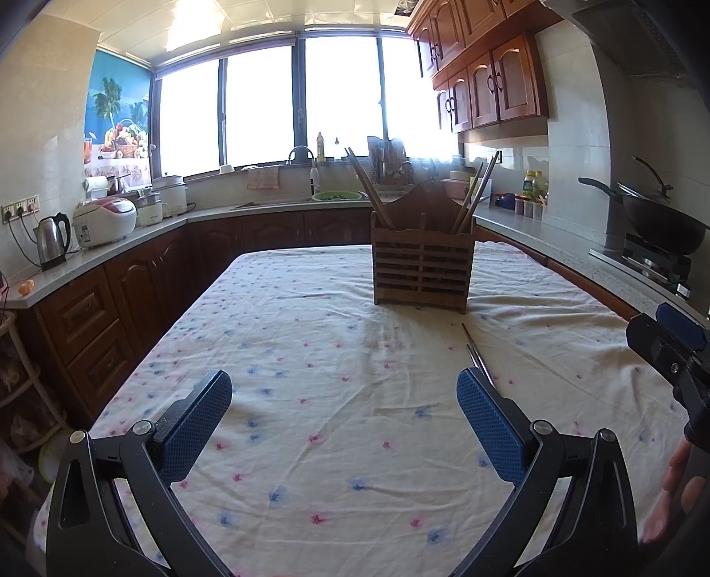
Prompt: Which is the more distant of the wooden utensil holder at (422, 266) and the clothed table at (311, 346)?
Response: The wooden utensil holder.

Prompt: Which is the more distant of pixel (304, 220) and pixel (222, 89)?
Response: Pixel (222, 89).

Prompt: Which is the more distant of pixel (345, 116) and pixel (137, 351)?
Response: Pixel (345, 116).

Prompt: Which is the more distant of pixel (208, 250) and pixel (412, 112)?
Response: Pixel (412, 112).

